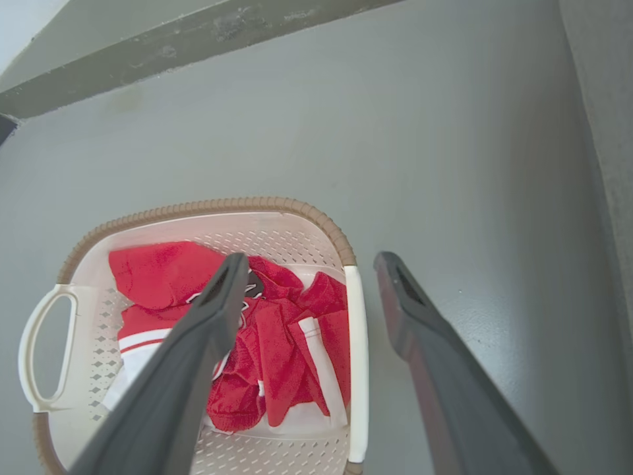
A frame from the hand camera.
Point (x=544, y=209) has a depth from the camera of 0.308 m.
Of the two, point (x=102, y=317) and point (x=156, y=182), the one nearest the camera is point (x=102, y=317).
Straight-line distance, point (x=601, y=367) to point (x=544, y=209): 0.139 m.
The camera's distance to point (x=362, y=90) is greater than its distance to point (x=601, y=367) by 0.145 m.
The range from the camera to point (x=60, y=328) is 0.458 m.
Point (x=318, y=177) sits 0.393 m from the camera.
